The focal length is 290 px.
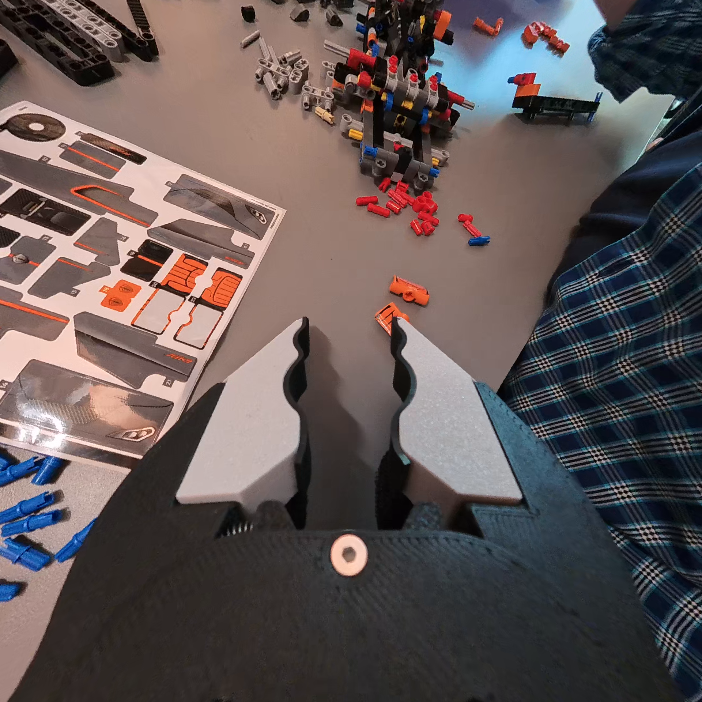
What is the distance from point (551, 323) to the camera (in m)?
0.194

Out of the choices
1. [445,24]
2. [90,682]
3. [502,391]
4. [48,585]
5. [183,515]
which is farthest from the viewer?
[445,24]

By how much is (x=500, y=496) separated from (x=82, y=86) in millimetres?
291

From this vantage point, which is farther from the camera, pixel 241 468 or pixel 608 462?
pixel 608 462

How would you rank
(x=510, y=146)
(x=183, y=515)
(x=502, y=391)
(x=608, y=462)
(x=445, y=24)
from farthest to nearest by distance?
(x=510, y=146) → (x=445, y=24) → (x=502, y=391) → (x=608, y=462) → (x=183, y=515)

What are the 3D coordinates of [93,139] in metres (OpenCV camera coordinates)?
(-0.144, -0.118, 0.165)

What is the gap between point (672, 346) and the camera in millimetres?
135

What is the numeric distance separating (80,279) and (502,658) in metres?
0.190

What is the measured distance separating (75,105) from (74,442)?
192 mm

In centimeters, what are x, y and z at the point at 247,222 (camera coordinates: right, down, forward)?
(-6.1, -7.6, 17.4)

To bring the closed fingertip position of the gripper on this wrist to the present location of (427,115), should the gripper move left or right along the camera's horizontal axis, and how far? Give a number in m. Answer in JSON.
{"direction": "right", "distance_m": 0.055}

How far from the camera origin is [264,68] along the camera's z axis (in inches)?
8.30

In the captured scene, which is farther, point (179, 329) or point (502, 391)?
point (502, 391)

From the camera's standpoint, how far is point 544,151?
28.5 centimetres

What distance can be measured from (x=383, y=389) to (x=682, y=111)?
13.57 inches

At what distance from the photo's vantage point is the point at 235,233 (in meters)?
0.170

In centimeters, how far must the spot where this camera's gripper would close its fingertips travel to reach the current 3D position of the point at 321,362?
2.7

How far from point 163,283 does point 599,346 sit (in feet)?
0.778

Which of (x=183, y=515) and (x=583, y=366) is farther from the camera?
(x=583, y=366)

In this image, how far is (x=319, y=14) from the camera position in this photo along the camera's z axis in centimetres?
26.3

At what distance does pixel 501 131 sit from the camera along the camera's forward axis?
276 millimetres

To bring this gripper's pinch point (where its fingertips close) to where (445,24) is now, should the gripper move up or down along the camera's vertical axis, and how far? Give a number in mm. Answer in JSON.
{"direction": "up", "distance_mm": 231}

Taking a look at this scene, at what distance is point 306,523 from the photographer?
131 mm

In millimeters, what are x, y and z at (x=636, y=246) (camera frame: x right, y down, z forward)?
(162, -59, 168)

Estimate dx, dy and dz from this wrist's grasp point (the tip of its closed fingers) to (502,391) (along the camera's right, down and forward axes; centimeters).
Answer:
(10.3, 4.3, 4.9)

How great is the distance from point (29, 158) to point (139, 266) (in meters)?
0.081

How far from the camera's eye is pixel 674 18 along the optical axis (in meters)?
0.271
